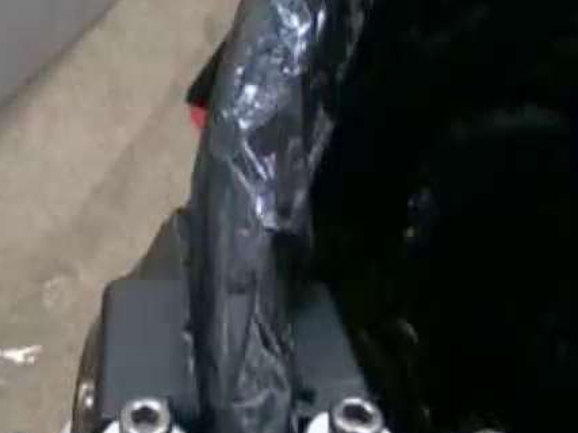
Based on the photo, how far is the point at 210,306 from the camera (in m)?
0.101

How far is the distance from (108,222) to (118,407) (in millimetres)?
628

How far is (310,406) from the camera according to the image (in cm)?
9.9

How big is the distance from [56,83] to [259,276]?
776 mm

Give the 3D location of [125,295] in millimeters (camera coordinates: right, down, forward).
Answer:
(-28, 10, 110)

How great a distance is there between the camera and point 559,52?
19.9cm

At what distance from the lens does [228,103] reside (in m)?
0.112

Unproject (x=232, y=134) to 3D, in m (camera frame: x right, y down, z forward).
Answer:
(-0.010, -0.010, 0.109)

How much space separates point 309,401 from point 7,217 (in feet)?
2.042

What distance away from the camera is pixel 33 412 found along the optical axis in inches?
20.79

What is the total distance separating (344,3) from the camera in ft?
0.420

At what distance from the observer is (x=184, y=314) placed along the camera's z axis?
10.9 cm

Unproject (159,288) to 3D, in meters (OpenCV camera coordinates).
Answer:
(-0.022, 0.009, 0.112)

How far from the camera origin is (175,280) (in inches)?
4.50

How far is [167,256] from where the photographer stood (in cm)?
12.0
